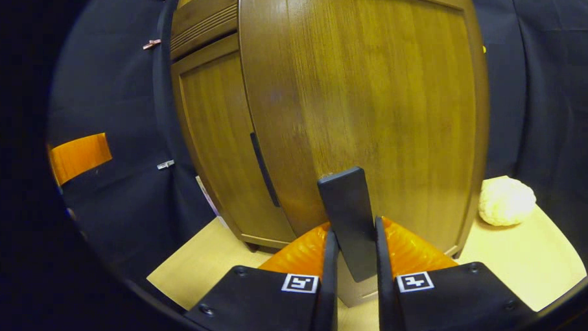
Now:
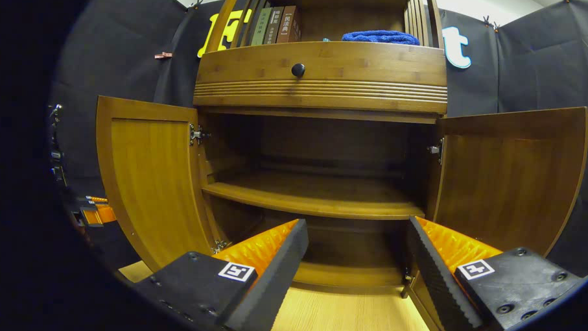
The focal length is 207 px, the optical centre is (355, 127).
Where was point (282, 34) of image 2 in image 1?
out of view
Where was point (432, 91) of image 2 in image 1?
moved
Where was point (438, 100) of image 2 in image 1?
moved
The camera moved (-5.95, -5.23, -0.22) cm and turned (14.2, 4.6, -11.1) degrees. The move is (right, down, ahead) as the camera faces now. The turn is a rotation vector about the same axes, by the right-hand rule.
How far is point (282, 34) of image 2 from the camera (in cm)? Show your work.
Match in image 1: out of view, so can't triangulate
Depth by eye: about 38.7 cm
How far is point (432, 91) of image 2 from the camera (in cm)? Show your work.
Match in image 1: it moved, so can't triangulate
Depth by eye: about 22.1 cm
